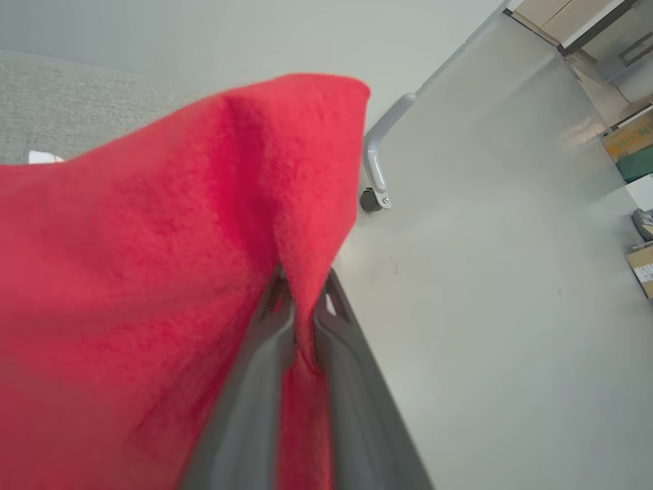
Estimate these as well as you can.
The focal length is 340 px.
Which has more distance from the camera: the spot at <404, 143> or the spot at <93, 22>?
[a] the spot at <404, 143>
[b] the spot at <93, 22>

a

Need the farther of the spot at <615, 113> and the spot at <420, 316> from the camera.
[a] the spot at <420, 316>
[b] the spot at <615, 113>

b

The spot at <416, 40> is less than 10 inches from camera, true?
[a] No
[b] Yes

a

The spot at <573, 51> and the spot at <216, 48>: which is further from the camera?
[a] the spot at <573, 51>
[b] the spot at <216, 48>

a

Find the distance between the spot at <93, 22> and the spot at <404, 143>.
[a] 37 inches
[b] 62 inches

a

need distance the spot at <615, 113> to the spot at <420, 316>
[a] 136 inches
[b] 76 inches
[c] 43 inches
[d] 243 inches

a

